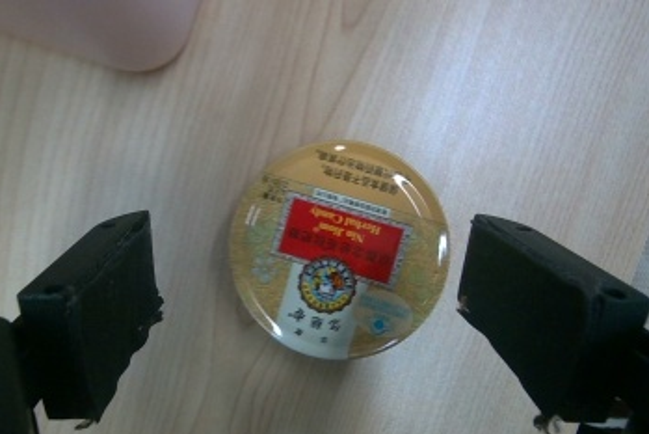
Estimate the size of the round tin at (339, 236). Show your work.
Real size ≈ 6.8 cm
Edge pixels: (339, 142), (339, 358)
Size in pixels = 358 − 142 = 216 px
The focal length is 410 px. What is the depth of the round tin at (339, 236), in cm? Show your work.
Distance from the camera = focal length × real size / size in pixels = 410 × 6.8 / 216 = 12.9 cm
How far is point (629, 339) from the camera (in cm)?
6.4
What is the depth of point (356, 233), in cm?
12.7
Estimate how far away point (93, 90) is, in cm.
15.7
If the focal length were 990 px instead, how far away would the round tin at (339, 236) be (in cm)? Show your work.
Distance from the camera = focal length × real size / size in pixels = 990 × 6.8 / 216 = 31.2 cm
